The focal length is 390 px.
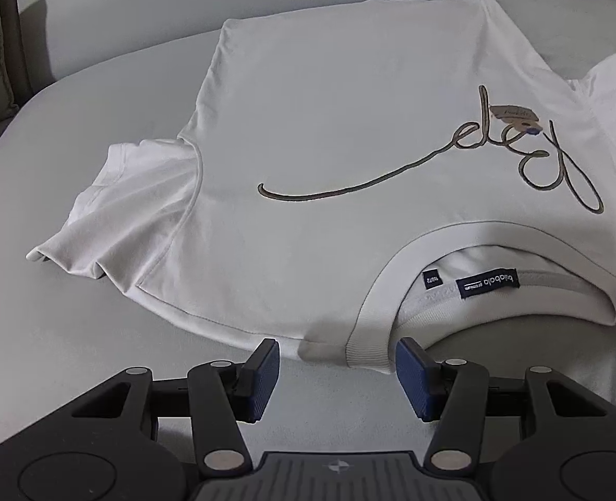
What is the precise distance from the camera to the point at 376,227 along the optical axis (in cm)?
23.6

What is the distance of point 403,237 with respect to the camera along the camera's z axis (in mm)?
228

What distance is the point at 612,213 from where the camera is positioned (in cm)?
21.7

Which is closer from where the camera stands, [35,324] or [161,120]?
[35,324]

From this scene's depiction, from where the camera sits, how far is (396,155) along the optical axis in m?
0.276

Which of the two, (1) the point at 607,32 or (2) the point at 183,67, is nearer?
(1) the point at 607,32

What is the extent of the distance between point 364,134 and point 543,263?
17.0 cm

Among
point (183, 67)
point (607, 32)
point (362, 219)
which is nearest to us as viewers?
point (362, 219)

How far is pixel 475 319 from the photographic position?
0.614 ft

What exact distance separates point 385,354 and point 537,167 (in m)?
0.190

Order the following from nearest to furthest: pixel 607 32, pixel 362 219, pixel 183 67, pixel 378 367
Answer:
pixel 378 367 → pixel 362 219 → pixel 607 32 → pixel 183 67

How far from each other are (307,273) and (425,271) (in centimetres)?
6.7

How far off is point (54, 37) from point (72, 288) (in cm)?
58.4

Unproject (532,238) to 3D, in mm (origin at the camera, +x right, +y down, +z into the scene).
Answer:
(137, -8, 210)

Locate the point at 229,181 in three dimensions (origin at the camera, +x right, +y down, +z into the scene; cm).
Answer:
(-5.9, -5.2, 28.7)

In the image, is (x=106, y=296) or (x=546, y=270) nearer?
(x=546, y=270)

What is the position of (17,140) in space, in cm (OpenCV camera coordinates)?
(-44.6, -16.7, 45.2)

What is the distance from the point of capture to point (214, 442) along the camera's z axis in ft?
0.218

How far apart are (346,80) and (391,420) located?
313mm

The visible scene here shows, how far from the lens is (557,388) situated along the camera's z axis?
0.078m

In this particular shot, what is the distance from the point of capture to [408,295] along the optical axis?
0.666 feet

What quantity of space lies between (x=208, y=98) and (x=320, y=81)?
0.389 ft

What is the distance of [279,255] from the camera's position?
0.776 ft
